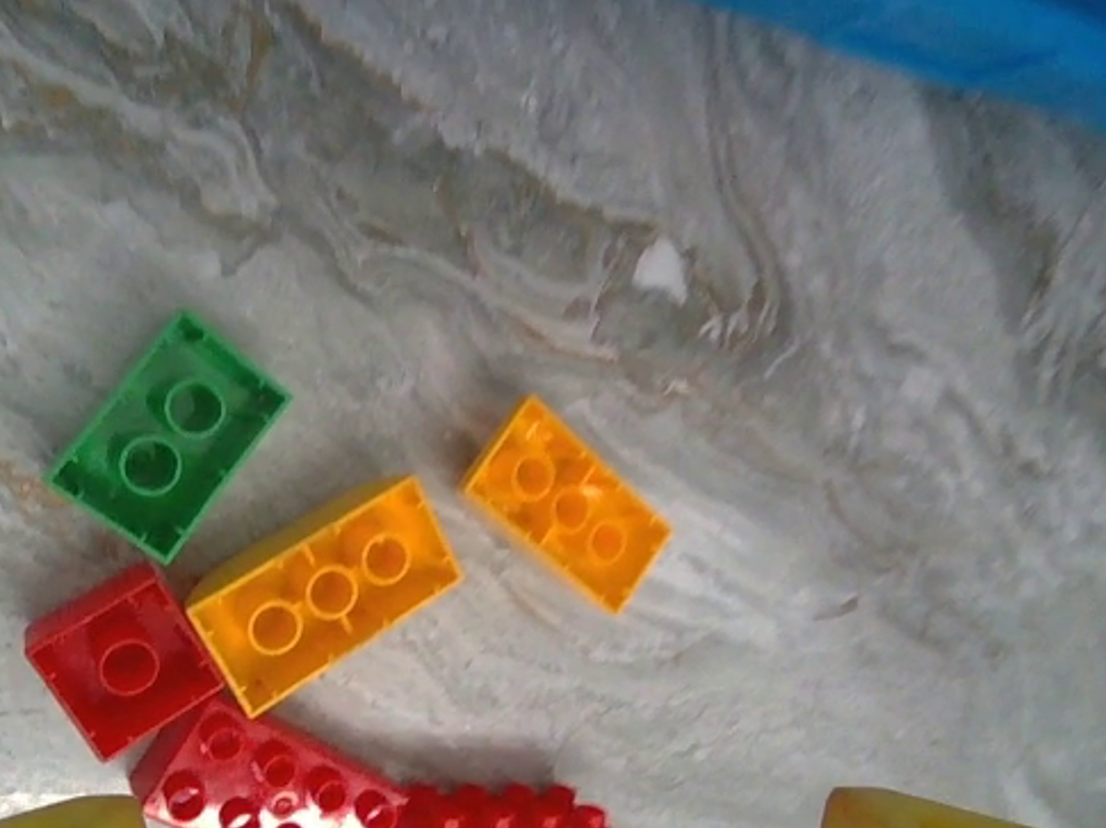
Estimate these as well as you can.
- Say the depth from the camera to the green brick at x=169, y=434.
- Estimated at 20.2 centimetres.
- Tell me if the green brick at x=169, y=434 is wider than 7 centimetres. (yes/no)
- No.
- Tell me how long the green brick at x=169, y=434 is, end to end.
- Maybe 4.7 centimetres.
